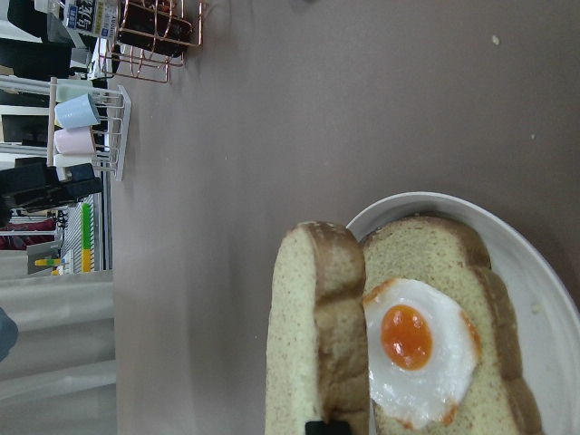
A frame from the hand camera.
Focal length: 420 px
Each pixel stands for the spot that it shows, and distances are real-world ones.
What is the direct line distance between the spot at <536, 338> and the spot at <414, 287>?
6.8 cm
Point to a fried egg.
<418, 350>
Locate the bottom slice and estimate the distance from the camera (centimeters).
<435, 245>, 24.9 cm
